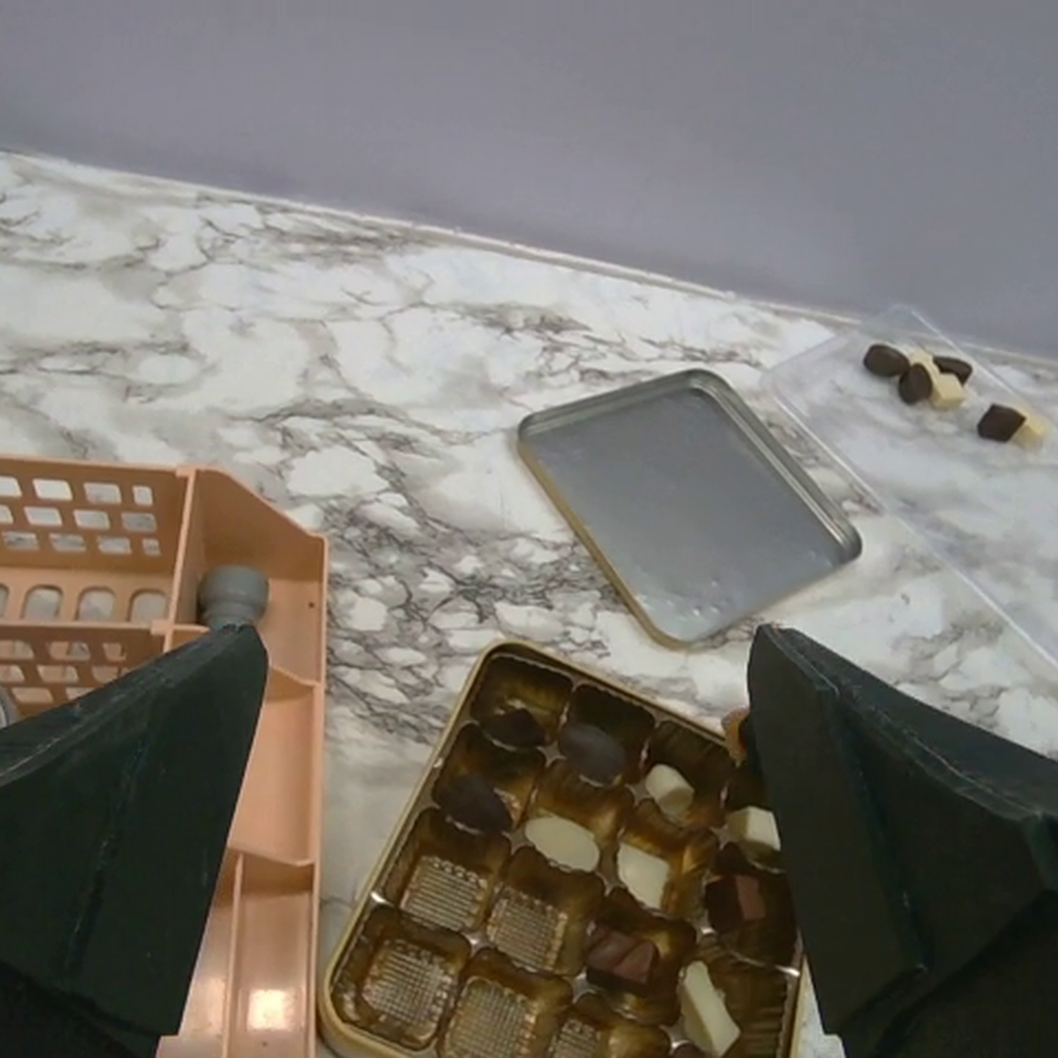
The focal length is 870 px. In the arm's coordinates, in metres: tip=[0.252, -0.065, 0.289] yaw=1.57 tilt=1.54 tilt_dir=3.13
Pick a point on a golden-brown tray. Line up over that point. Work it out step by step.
Golden-brown tray: pixel (459, 957)
Going straight down, the gripper lands at: (364, 966)
Error right in the picture ≈ 0.038 m
Error up in the picture ≈ 0.006 m
Picture right, in the arm's axes = (cos(yaw), sin(yaw)) = (cos(1.57), sin(1.57)) = (0.001, 1.000)
Picture up, in the arm's axes = (-sin(yaw), cos(yaw)) = (-1.000, 0.001)
Move = error right * picture right + error up * picture up = 0.038 * (0.001, 1.000) + 0.006 * (-1.000, 0.001) = (-0.006, 0.038) m
Goal = tip + move = (0.252, -0.065) + (-0.006, 0.038) = (0.246, -0.027) m
Distance to move = sqrt((-0.006)^2 + 0.038^2) = 0.038 m
Lined up to begin with (within 0.02 m)? 0.038 >= 0.02, so no
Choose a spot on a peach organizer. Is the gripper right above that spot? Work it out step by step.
Peach organizer: pixel (87, 556)
Going straight down, the gripper lands at: (364, 966)
Error right in the picture ≈ -0.157 m
Error up in the picture ≈ 0.178 m
Picture right, in the arm's axes = (cos(yaw), sin(yaw)) = (cos(1.57), sin(1.57)) = (0.001, 1.000)
Picture up, in the arm's axes = (-sin(yaw), cos(yaw)) = (-1.000, 0.001)
Move = error right * picture right + error up * picture up = -0.157 * (0.001, 1.000) + 0.178 * (-1.000, 0.001) = (-0.178, -0.157) m
Goal = tip + move = (0.252, -0.065) + (-0.178, -0.157) = (0.074, -0.222) m
Distance to move = sqrt((-0.178)^2 + (-0.157)^2) = 0.237 m
Lined up (within 0.02 m)? 0.237 >= 0.02, so no
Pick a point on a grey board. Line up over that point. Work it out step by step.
Grey board: pixel (699, 516)
Going straight down, the gripper lands at: (364, 966)
Error right in the picture ≈ 0.186 m
Error up in the picture ≈ 0.285 m
Picture right, in the arm's axes = (cos(yaw), sin(yaw)) = (cos(1.57), sin(1.57)) = (0.001, 1.000)
Picture up, in the arm's axes = (-sin(yaw), cos(yaw)) = (-1.000, 0.001)
Move = error right * picture right + error up * picture up = 0.186 * (0.001, 1.000) + 0.285 * (-1.000, 0.001) = (-0.285, 0.186) m
Goal = tip + move = (0.252, -0.065) + (-0.285, 0.186) = (-0.033, 0.121) m
Distance to move = sqrt((-0.285)^2 + 0.186^2) = 0.340 m
Lined up to begin with (within 0.02 m)? 0.340 >= 0.02, so no
